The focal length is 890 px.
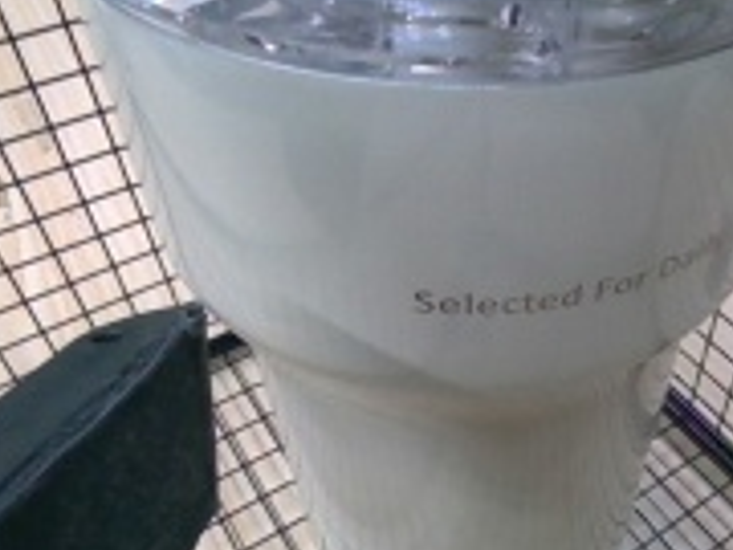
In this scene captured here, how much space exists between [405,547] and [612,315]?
7.9 centimetres

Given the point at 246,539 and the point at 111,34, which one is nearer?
the point at 111,34

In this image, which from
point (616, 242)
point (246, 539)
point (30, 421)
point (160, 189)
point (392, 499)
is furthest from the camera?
point (246, 539)

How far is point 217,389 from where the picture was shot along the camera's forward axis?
1.021 feet

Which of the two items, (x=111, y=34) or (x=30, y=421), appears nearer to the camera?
(x=30, y=421)

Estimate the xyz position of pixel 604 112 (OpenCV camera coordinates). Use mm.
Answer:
(23, -16, 83)

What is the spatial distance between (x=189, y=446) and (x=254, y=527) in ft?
0.625

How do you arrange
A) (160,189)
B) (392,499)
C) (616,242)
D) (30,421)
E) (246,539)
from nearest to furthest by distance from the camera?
1. (30,421)
2. (616,242)
3. (160,189)
4. (392,499)
5. (246,539)

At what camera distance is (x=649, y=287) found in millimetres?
102

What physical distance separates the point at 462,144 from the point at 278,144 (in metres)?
0.019

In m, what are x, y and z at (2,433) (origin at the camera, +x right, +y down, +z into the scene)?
(-0.027, 0.012, 0.071)

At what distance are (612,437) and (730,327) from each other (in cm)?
18.9

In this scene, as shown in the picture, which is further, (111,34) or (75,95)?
(75,95)

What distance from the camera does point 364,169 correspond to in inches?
3.55

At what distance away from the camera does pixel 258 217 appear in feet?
0.333

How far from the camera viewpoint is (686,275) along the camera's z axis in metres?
0.104

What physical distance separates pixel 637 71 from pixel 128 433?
0.055m

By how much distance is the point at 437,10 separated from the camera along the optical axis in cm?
7.7

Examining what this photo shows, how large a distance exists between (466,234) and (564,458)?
0.199 feet

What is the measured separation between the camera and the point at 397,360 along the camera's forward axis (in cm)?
10.9

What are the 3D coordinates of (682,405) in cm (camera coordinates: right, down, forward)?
(10.5, 4.3, 28.1)

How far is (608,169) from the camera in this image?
0.088 m

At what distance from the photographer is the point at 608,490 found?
0.527ft
